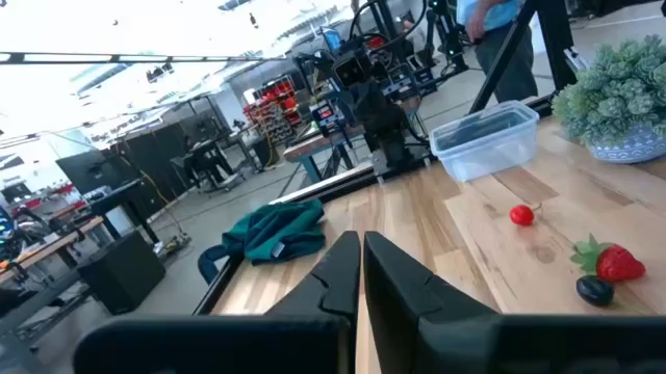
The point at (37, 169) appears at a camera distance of twelve feet.
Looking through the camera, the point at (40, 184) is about twelve feet away.
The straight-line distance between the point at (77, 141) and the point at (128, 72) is four feet.
